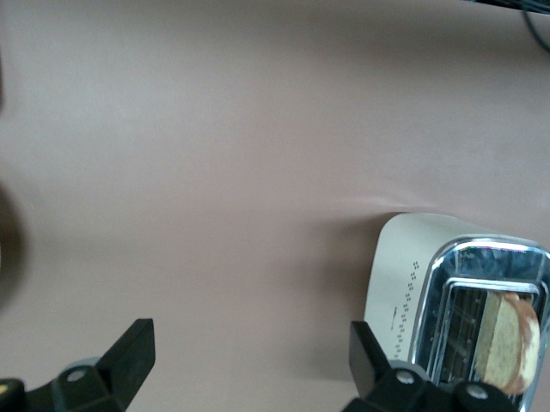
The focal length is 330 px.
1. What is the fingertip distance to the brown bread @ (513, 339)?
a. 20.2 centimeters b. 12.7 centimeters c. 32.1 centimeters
c. 32.1 centimeters
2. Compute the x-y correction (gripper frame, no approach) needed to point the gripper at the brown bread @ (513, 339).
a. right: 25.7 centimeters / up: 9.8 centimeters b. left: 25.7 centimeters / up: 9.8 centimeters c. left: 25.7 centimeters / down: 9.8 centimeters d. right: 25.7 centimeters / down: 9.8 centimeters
d. right: 25.7 centimeters / down: 9.8 centimeters
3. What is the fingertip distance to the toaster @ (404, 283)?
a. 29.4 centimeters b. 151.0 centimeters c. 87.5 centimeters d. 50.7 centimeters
a. 29.4 centimeters
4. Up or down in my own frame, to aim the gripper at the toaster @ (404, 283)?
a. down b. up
a. down
